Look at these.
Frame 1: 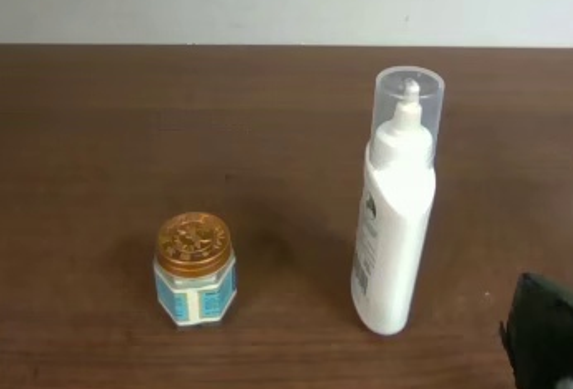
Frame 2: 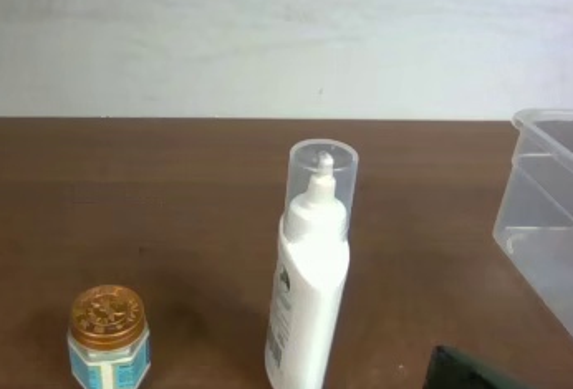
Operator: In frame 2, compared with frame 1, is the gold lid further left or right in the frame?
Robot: left
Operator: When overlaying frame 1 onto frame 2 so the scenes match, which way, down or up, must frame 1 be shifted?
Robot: down
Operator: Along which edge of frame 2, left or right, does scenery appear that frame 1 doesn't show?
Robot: right
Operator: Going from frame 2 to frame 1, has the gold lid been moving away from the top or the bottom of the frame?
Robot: the bottom
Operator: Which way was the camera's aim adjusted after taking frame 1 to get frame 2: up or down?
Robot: up
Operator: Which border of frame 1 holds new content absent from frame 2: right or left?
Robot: left
